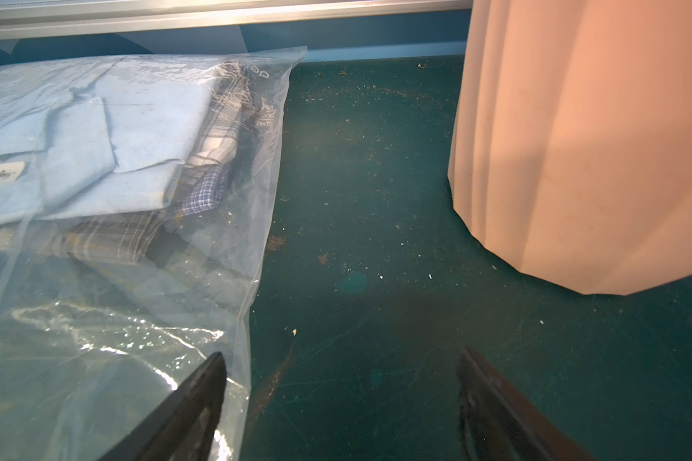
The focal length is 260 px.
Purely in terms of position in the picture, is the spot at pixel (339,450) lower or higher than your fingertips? Lower.
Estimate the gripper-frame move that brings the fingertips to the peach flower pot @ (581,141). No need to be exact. 4 inches right, then 3 inches up, then 2 inches forward.
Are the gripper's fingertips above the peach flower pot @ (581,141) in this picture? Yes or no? No.
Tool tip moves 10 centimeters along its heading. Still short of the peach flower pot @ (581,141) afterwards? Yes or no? No.
